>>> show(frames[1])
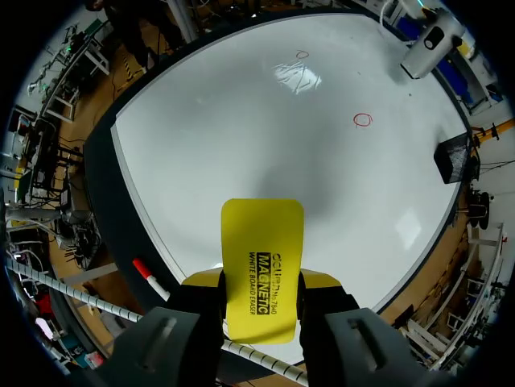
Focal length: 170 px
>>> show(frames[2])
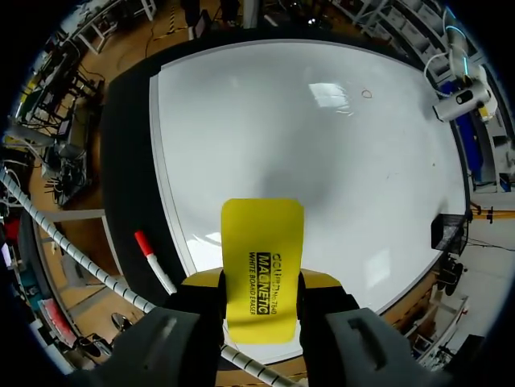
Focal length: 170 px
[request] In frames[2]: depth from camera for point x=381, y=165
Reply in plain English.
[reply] Point x=381, y=165 sits about 23.1 centimeters away.
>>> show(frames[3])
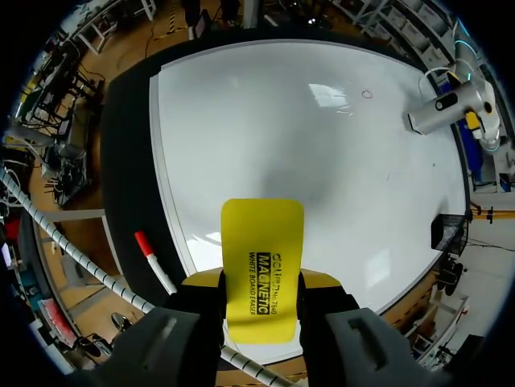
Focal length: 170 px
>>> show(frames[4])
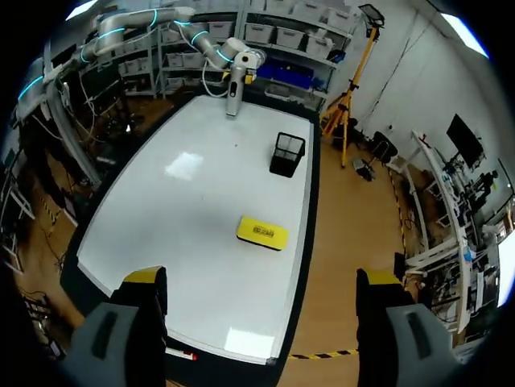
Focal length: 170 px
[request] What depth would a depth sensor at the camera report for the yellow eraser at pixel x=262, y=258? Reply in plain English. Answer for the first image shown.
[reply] I'd say 9.1 centimeters.
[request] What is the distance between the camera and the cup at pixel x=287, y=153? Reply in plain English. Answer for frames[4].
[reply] 42.2 centimeters or so.
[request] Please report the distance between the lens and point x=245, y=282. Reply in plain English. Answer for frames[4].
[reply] Approximately 32.6 centimeters.
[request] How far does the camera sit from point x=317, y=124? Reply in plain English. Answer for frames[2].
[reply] About 22.2 centimeters from the camera.
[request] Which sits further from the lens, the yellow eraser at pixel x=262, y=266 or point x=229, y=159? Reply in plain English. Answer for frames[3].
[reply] It's point x=229, y=159.
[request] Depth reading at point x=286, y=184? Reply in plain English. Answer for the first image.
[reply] Estimated at 20.6 centimeters.
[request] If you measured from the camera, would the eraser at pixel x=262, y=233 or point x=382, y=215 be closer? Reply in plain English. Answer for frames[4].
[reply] The eraser at pixel x=262, y=233 sits closer.
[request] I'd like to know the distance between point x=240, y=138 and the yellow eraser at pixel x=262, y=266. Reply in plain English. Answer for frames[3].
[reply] approx 17.1 centimeters
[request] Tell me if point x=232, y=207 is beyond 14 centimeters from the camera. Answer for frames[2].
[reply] no
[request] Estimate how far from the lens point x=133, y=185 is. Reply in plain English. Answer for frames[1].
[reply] 21.4 centimeters or so.
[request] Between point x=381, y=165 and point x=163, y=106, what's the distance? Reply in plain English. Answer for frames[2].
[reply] I get 36.6 centimeters.
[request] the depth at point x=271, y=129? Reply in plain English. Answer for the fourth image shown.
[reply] Approximately 61.6 centimeters.
